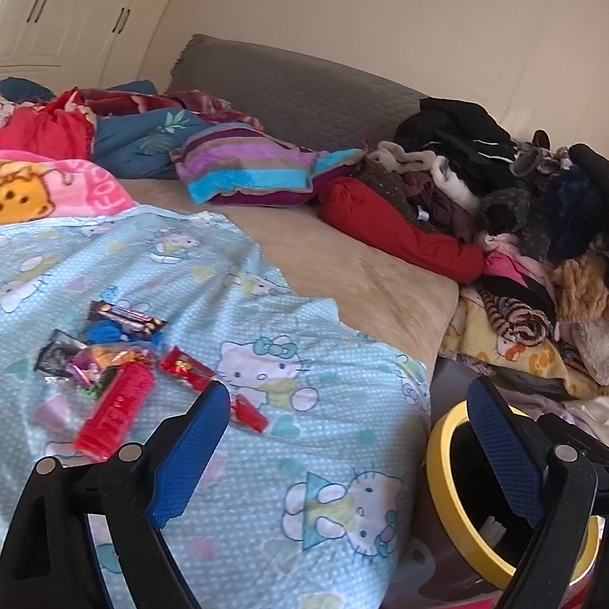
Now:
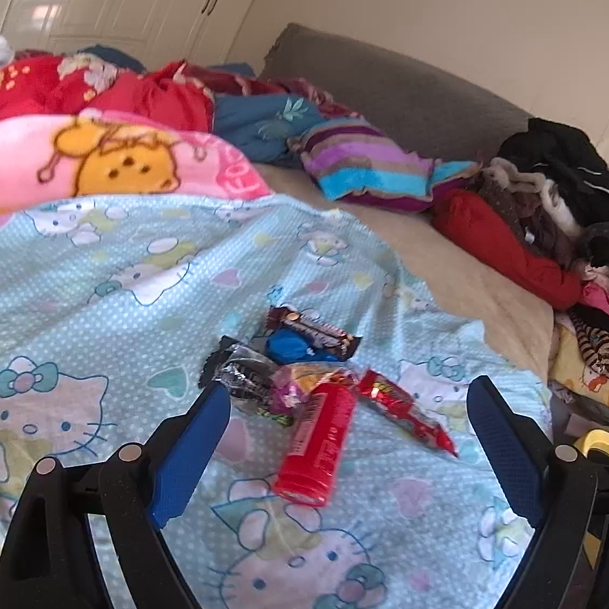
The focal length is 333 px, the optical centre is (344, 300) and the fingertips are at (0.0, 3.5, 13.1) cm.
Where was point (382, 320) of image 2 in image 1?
[212, 307]
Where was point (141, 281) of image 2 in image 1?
[8, 294]
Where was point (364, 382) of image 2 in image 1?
[169, 360]
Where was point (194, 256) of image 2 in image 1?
[50, 269]
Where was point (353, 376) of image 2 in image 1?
[151, 355]
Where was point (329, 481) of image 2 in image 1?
[112, 442]
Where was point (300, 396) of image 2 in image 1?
[100, 372]
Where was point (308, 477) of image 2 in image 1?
[94, 437]
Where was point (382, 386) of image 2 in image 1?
[183, 364]
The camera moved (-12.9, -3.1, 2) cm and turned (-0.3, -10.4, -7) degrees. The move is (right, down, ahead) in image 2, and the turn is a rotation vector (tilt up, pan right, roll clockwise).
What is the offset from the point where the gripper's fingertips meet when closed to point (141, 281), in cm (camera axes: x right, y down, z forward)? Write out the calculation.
In image 1: (8, 294)
Lens distortion: too large to triangulate
Depth ≈ 24.5 cm
Right of the camera ≈ -17.3 cm
Down from the camera ≈ -1.6 cm
Offset = (right, down, depth) - fingertips = (-17.3, -1.6, 24.5) - (0.0, 3.5, 13.1) = (-17.3, -5.1, 11.4) cm
Between the fingers? no
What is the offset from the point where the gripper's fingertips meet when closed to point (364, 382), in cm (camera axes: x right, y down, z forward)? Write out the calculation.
In image 1: (169, 360)
Lens distortion: too large to triangulate
Depth ≈ 26.9 cm
Right of the camera ≈ 1.7 cm
Down from the camera ≈ 6.8 cm
Offset = (right, down, depth) - fingertips = (1.7, 6.8, 26.9) - (0.0, 3.5, 13.1) = (1.7, 3.3, 13.8) cm
Between the fingers? no
